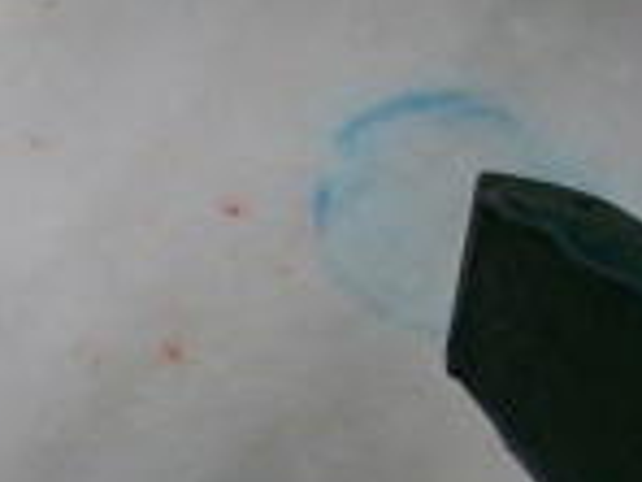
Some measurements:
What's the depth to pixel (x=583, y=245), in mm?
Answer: about 95 mm
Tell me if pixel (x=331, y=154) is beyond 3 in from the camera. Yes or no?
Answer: yes
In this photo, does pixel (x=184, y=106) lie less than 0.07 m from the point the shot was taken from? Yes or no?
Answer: no
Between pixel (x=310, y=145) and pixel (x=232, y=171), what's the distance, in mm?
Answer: about 15 mm
